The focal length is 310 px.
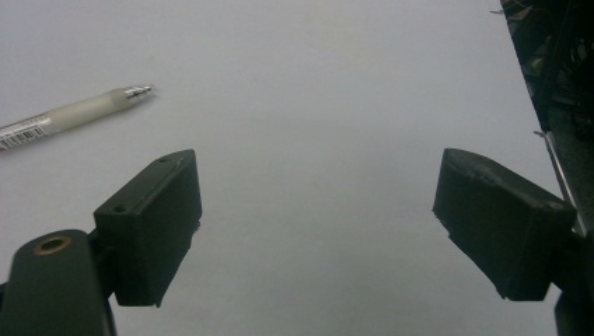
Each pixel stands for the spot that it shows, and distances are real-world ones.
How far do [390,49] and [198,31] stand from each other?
135mm

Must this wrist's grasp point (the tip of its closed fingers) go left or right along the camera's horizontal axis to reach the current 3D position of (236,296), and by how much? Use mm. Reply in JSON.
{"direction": "left", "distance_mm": 33}

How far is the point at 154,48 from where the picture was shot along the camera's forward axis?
0.205m

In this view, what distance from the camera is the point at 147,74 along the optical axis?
0.191 meters

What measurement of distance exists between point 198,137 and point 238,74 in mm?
53

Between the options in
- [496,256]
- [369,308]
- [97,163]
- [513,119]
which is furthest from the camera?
[513,119]

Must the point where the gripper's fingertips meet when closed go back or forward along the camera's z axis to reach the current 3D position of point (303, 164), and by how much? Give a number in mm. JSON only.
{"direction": "forward", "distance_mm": 46}

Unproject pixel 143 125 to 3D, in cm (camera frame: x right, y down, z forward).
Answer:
(-8.5, -2.4, 16.9)

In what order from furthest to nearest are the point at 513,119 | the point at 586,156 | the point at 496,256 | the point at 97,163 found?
1. the point at 586,156
2. the point at 513,119
3. the point at 97,163
4. the point at 496,256

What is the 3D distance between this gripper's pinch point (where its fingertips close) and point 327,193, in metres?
0.038

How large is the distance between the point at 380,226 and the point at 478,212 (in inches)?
2.59

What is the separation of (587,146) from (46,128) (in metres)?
1.504

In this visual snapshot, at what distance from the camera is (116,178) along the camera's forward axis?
151 mm

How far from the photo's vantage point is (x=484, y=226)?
0.076 m

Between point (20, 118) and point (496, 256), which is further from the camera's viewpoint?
point (20, 118)

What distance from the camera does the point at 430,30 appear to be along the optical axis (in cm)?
22.1

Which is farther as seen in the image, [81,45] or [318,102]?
[81,45]

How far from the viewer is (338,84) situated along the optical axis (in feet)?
0.622

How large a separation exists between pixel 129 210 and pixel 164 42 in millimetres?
179

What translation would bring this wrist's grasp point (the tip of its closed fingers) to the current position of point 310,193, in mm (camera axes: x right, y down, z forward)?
(-2, 6, 36)

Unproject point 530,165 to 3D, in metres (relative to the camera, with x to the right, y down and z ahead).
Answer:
(0.124, -0.001, 0.160)

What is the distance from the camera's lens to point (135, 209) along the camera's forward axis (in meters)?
0.067

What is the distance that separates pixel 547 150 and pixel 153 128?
0.715 feet

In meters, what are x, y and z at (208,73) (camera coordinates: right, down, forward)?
(-0.056, -0.060, 0.192)

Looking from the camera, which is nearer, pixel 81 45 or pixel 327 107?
pixel 327 107

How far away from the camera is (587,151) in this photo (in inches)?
42.28

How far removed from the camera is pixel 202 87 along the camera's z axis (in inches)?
7.31
